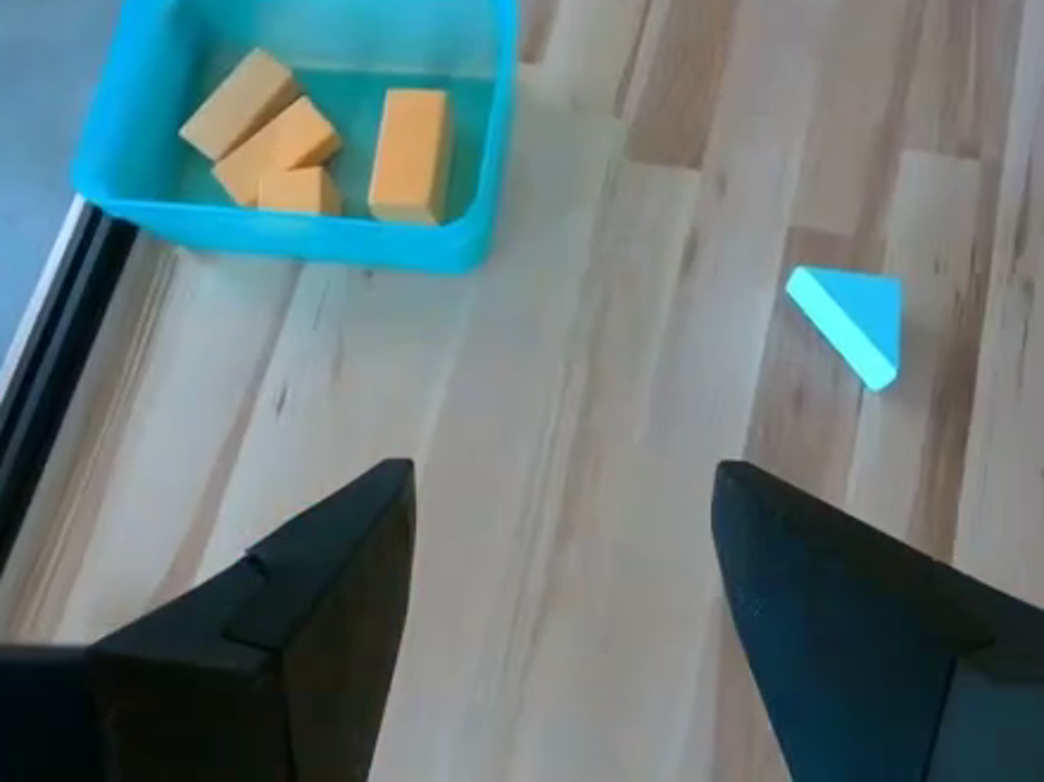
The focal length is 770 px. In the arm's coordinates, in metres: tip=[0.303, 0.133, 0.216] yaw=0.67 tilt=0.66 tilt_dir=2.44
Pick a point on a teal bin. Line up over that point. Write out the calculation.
Teal bin: pixel (372, 29)
Spot straight below the gripper: (616, 570)
Offset right in the image: about -0.109 m
Offset up in the image: about 0.261 m
Image right, in the arm's axes = (cos(yaw), sin(yaw)) = (cos(0.67), sin(0.67)) = (0.784, 0.621)
Image up, in the arm's axes = (-sin(yaw), cos(yaw)) = (-0.621, 0.784)
Move = offset right * image right + offset up * image up = -0.109 * (0.784, 0.621) + 0.261 * (-0.621, 0.784) = (-0.248, 0.137) m
New position = tip + move = (0.303, 0.133) + (-0.248, 0.137) = (0.055, 0.270) m
Length of the move = sqrt((-0.248)^2 + 0.137^2) = 0.283 m
Lined up already (within 0.02 m)? 0.283 >= 0.02, so no
